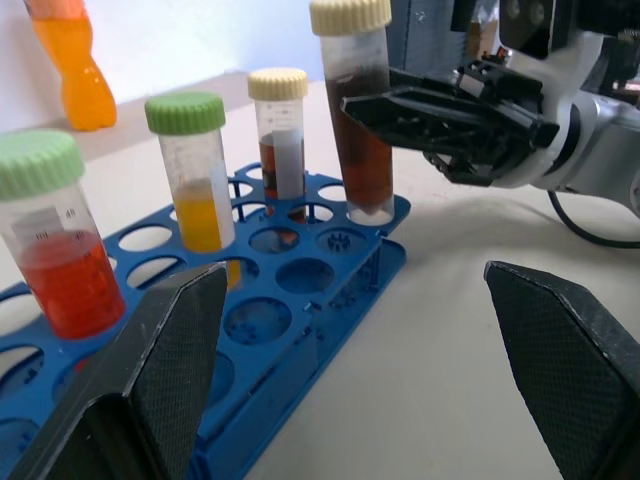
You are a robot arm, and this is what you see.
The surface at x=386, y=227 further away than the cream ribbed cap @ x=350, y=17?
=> Yes.
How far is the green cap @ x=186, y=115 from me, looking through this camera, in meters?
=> 0.172 meters.
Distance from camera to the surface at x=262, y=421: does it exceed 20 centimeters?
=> No.
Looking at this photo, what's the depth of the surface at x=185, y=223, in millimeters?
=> 207 millimeters.
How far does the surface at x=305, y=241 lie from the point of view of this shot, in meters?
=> 0.217 meters.
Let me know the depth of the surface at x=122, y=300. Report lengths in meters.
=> 0.177 meters.
